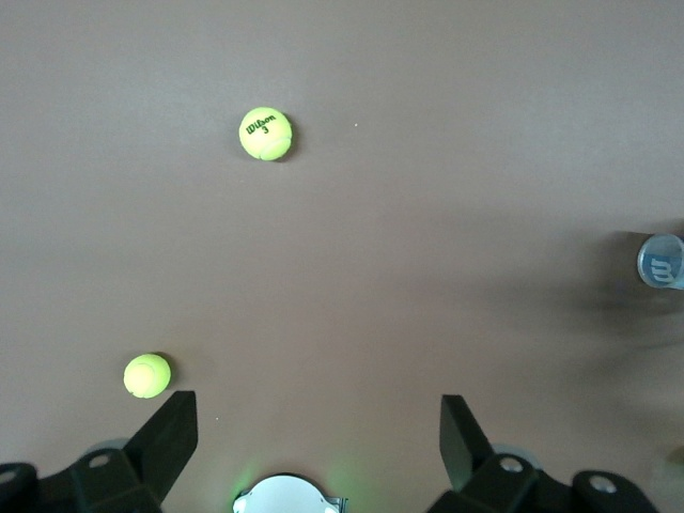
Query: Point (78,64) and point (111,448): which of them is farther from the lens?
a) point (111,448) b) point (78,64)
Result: b)
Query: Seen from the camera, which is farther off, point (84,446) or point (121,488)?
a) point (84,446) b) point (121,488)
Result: a)
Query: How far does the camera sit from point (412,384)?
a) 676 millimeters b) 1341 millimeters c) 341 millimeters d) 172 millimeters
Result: a)
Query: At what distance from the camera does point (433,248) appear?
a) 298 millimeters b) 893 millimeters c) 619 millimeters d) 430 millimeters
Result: c)
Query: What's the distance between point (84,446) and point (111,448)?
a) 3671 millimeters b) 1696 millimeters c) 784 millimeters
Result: c)
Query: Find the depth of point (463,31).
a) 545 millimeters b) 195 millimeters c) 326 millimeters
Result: a)
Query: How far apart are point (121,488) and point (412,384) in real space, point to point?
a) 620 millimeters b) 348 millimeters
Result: a)
